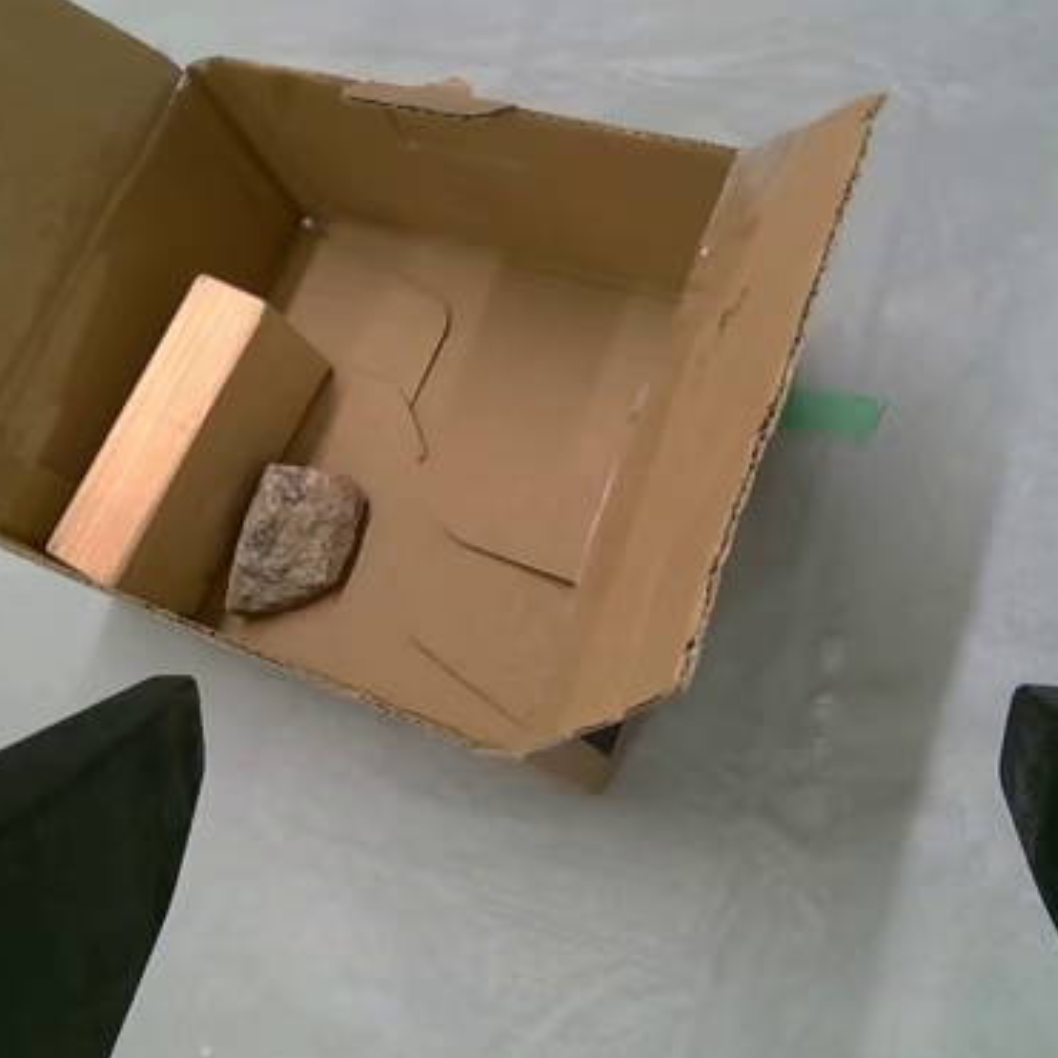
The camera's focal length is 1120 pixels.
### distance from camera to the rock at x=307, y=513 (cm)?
44.1

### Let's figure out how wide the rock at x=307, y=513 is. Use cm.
4.4

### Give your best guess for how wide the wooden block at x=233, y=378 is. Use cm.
5.9

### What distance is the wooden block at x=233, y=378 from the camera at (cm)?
42.8

